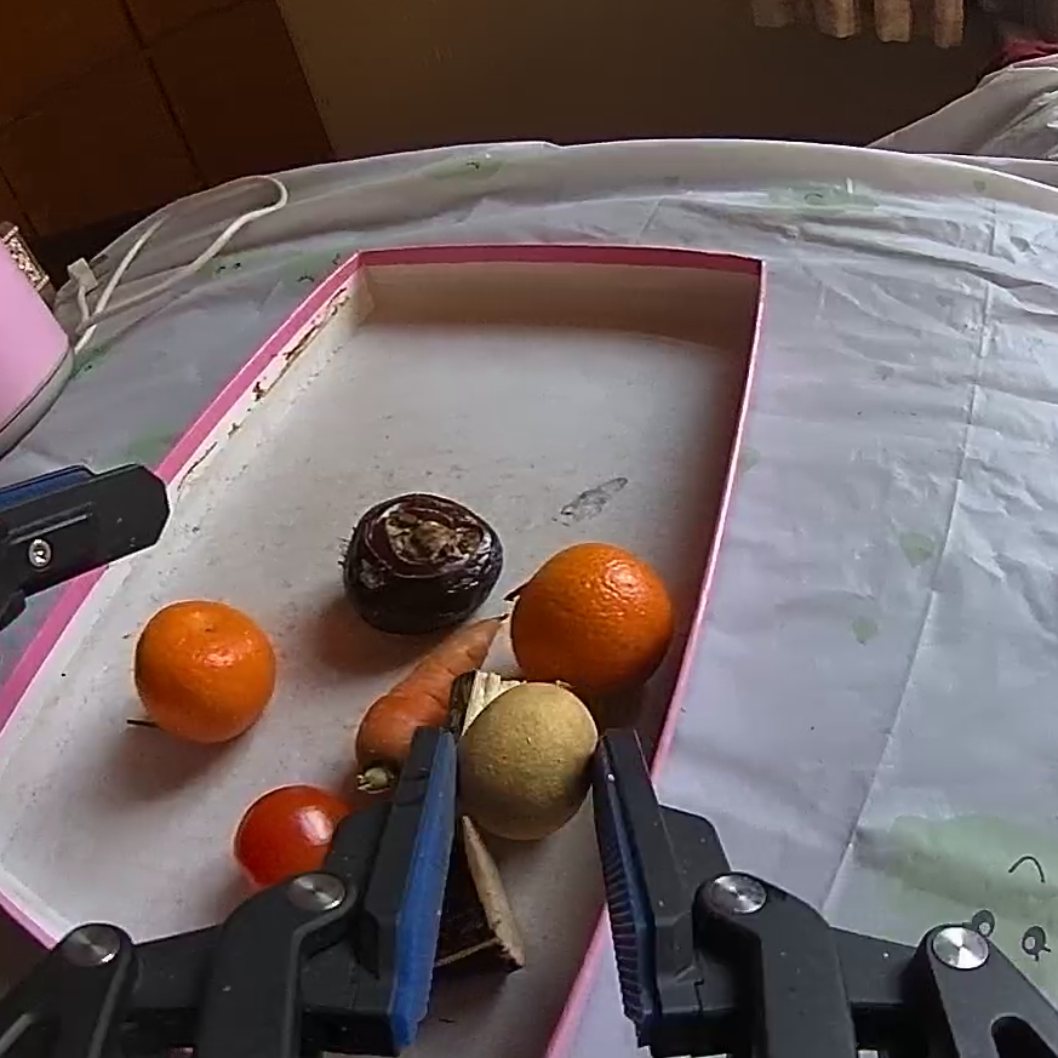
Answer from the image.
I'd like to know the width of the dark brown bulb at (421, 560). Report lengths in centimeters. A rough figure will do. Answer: My estimate is 4 centimeters.
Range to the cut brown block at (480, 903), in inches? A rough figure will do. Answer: Its depth is about 5 inches.
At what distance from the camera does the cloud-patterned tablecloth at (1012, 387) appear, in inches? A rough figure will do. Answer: Approximately 9 inches.
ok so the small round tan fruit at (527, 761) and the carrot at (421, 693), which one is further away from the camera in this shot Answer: The carrot is further away.
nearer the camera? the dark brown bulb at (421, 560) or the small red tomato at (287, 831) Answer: The small red tomato sits closer.
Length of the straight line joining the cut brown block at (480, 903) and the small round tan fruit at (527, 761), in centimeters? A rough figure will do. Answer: I'd say 3 centimeters.
